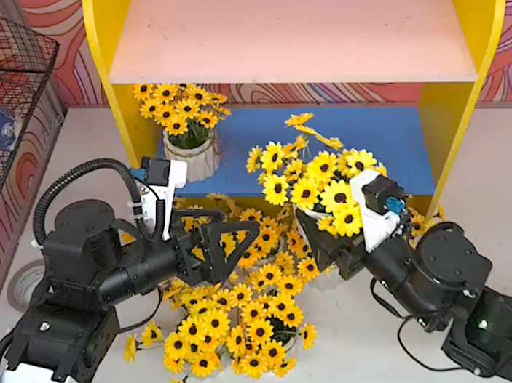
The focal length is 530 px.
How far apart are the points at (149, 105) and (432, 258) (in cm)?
50.8
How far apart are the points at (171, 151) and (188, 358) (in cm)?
32.2
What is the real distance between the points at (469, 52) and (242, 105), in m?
0.645
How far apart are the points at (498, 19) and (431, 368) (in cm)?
41.6
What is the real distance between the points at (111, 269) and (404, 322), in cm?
31.2
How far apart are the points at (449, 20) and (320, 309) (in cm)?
51.9
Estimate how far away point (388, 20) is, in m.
0.778
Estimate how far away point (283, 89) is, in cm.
123.2
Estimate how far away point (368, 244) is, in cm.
60.3
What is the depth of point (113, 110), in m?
0.748
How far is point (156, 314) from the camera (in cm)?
60.3
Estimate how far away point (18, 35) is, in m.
0.862
